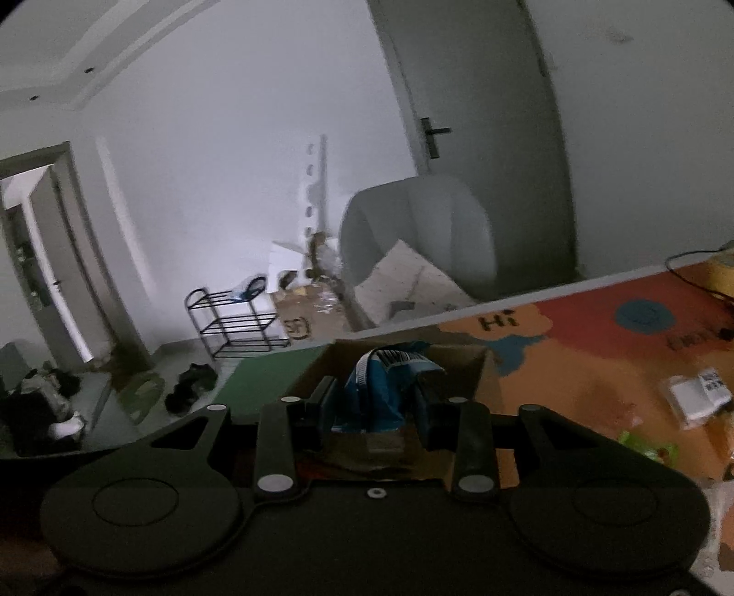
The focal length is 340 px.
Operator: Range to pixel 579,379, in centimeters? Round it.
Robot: 32cm from the camera.
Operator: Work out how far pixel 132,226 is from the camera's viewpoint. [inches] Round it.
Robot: The camera is 81in from pixel 132,226.
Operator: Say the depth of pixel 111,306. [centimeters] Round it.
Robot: About 211cm.
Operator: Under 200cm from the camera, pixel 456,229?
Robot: yes
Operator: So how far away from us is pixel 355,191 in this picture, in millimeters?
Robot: Approximately 1835mm.
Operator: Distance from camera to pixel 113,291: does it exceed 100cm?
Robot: yes
